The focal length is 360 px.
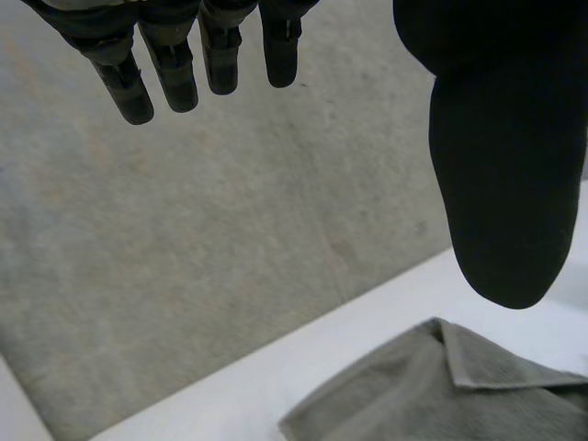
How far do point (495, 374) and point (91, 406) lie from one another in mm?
632

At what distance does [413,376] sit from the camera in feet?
1.365

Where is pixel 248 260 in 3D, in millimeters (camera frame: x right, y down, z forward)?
(-86, 68, 669)

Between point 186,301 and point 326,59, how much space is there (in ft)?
1.700

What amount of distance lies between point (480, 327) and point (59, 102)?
0.716m

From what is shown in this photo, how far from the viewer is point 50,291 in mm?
586

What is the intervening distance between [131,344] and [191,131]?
0.386 m

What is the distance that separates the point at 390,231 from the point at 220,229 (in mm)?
342

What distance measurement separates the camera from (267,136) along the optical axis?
2.163 ft

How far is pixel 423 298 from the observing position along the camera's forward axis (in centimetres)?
62.7

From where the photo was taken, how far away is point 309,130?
0.679 m

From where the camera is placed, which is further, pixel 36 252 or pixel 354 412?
pixel 36 252

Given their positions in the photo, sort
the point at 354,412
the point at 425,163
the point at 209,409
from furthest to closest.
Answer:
the point at 425,163 > the point at 209,409 > the point at 354,412

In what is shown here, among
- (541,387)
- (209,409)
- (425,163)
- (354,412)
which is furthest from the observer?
(425,163)

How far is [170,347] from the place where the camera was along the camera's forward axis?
2.113ft

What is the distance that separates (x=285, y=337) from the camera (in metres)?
0.689

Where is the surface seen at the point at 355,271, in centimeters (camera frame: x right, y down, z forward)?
(12.1, 9.7, 72.8)

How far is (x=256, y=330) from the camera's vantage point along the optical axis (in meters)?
0.683

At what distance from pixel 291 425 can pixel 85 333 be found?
0.391 metres

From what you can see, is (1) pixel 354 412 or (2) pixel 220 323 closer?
(1) pixel 354 412

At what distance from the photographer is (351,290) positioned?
729mm

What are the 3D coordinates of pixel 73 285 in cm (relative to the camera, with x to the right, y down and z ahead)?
(-36.7, 10.3, 59.5)
